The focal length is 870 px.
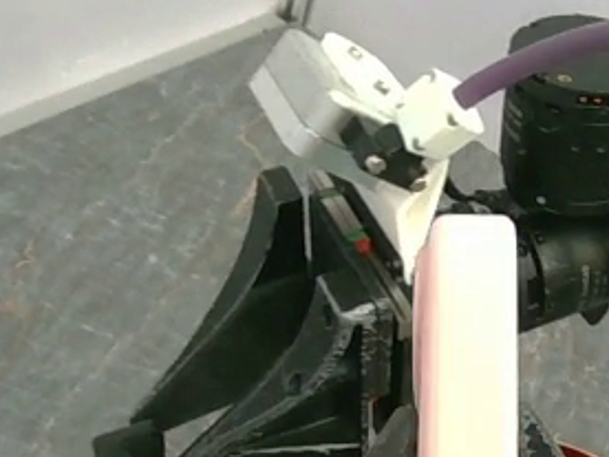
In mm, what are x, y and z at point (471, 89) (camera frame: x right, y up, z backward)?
(47, 39, -245)

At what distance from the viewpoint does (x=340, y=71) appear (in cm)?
26.5

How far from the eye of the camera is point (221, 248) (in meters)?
0.687

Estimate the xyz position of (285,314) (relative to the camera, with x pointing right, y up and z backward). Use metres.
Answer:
(-0.007, -0.033, -0.337)

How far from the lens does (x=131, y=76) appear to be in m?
0.823

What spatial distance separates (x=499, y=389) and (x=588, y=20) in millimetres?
229

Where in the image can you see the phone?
(466,334)

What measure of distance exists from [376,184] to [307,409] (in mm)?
90

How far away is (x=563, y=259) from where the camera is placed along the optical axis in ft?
1.061

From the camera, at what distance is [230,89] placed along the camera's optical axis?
2.770 feet

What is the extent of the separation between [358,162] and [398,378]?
8.9cm

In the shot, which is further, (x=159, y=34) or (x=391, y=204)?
(x=159, y=34)

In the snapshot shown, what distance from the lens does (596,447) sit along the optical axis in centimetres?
61.7

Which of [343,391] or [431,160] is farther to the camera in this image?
[343,391]

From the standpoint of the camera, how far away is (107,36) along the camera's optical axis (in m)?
0.811

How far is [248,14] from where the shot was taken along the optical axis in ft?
3.126

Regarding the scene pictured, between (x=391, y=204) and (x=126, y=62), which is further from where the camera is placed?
(x=126, y=62)

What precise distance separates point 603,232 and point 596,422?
1.174 ft
